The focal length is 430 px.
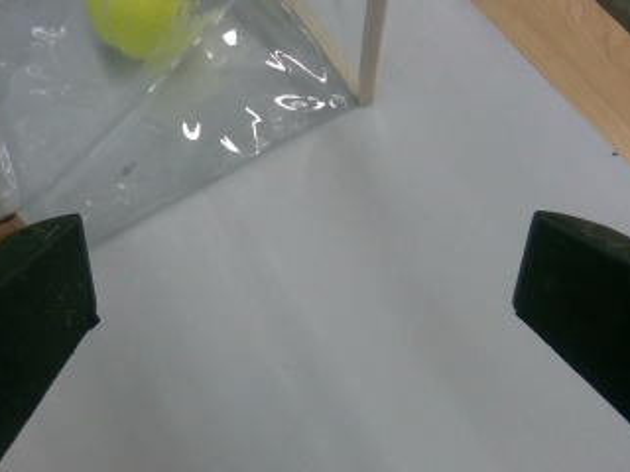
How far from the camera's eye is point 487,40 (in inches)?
12.00

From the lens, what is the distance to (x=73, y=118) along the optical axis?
26.8cm

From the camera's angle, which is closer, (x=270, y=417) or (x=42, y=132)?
(x=270, y=417)

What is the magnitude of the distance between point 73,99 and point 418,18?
0.803ft

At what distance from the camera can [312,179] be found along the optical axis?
0.267m

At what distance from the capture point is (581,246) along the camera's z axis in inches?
3.15

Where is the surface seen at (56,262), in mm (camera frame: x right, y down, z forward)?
(-46, 5, 71)

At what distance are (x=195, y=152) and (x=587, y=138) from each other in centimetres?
24.8

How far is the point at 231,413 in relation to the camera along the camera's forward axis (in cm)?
22.6

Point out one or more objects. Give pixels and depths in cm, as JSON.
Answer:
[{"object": "ball", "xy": [136, 22], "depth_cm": 25.1}, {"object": "bag", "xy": [182, 118], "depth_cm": 27.1}]

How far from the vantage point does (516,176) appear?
0.278m

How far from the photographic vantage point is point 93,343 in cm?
22.8

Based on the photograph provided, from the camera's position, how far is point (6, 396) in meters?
0.059

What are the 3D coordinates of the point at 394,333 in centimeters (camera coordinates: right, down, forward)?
(4.4, 5.5, 24.6)

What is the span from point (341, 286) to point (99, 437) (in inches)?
6.11

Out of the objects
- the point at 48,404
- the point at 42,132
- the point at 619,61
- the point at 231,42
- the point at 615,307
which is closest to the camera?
the point at 615,307

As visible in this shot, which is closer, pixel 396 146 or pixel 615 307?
pixel 615 307

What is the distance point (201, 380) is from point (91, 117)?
18.5cm
